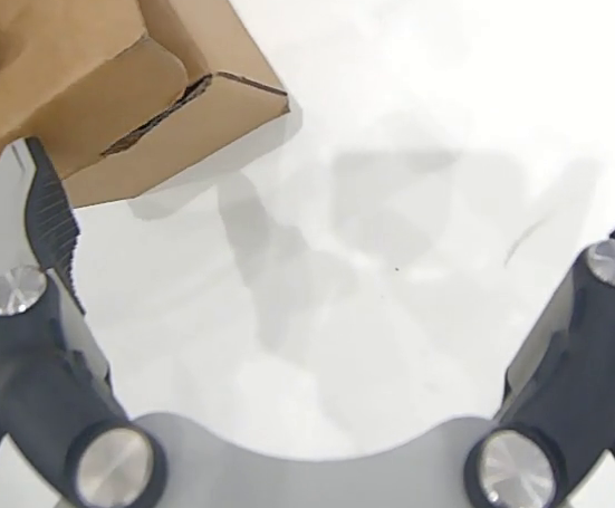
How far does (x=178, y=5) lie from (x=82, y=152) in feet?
0.16

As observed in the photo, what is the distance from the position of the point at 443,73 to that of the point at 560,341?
143mm

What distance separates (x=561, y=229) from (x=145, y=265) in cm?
16.6

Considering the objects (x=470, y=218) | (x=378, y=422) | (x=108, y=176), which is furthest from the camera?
(x=378, y=422)

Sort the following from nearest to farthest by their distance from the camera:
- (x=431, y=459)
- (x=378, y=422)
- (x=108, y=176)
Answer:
(x=431, y=459)
(x=108, y=176)
(x=378, y=422)

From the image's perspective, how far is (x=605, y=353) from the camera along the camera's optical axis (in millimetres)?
71

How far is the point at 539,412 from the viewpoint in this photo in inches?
2.74

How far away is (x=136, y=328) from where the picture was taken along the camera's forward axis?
242mm

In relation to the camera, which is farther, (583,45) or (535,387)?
(583,45)

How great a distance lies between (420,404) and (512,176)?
3.67 inches

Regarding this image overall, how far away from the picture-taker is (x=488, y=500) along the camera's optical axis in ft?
0.20

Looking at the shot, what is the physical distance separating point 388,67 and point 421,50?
0.01 m

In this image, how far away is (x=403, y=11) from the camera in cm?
19.3

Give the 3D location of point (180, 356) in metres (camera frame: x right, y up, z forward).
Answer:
(-0.053, -0.041, 0.240)

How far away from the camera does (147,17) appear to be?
121mm

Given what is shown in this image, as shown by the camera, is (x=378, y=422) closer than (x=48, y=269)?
No

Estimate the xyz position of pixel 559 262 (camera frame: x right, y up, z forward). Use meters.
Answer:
(0.092, -0.005, 0.201)

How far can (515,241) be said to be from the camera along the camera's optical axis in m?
0.20

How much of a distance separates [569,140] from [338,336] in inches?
4.57

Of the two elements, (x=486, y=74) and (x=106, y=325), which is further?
(x=106, y=325)

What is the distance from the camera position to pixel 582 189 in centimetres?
19.4

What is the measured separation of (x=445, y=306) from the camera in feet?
0.70

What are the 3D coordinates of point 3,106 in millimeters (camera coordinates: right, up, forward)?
(-75, 35, 129)
